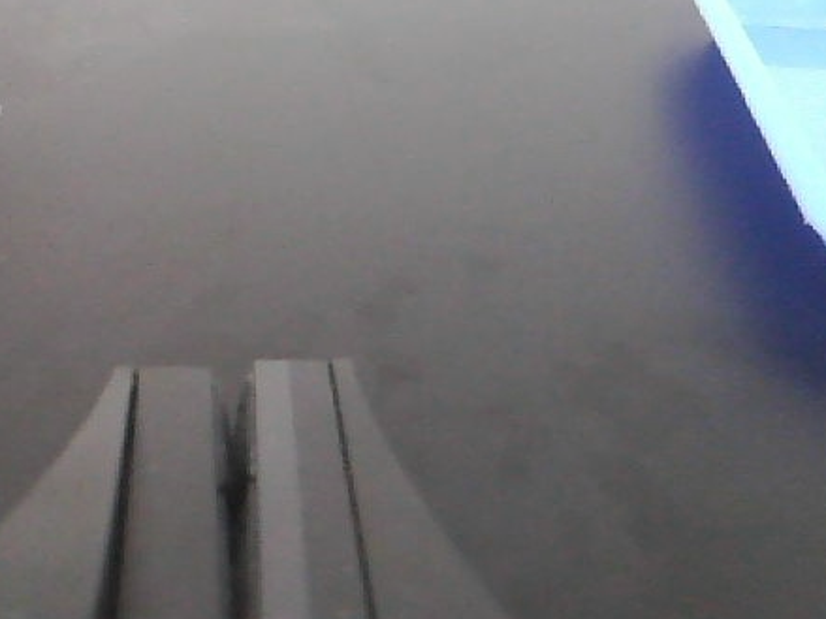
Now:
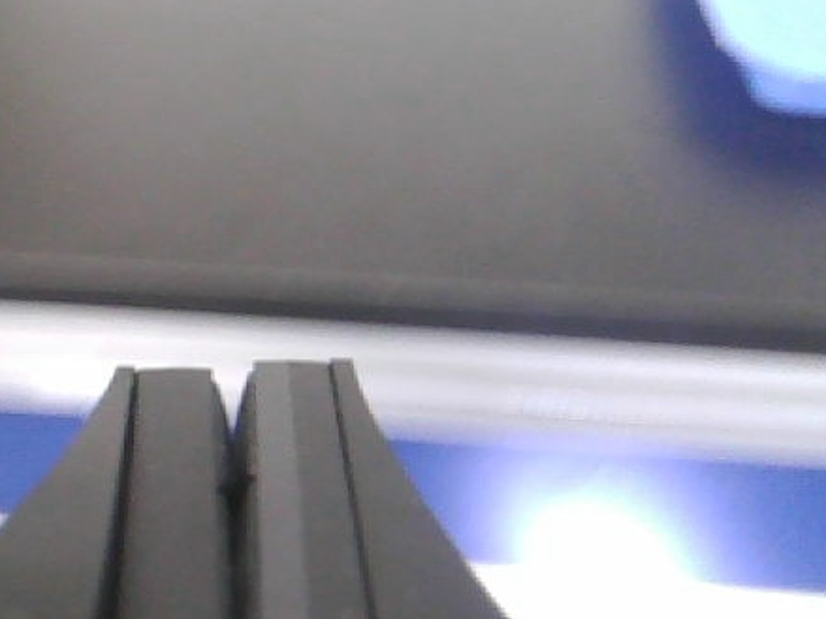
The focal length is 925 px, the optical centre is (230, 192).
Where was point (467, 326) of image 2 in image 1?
out of view
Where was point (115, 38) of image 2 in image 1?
[15, 180]
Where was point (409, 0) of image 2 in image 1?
[387, 117]
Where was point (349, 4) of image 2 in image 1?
[312, 123]
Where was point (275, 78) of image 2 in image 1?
[217, 242]
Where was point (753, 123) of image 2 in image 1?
out of view
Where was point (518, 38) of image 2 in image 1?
[526, 175]
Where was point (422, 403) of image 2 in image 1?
out of view
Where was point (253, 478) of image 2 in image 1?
on the gripper
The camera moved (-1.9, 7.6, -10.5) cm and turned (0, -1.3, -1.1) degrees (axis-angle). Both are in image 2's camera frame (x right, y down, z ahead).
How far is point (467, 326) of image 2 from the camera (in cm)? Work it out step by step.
In image 1: out of view, so can't triangulate
Depth: about 32.6 cm
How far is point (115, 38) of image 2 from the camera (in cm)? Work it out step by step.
In image 1: (15, 180)
Lens distortion: small
With the camera's turn undone = (15, 180) rotated by (0, 1.3, 1.1) degrees = (37, 176)
Shift in y = 176 - 38 = 138 px
Pixels from centre = 176 - 192 = -16 px
Depth = (focal length * move down - pixels from centre * move ahead) / shift = (925 * 7.6 - (-16) * (-10.5)) / 138 = (7030 - 168) / 138 = 6862 / 138 = 49.7 cm
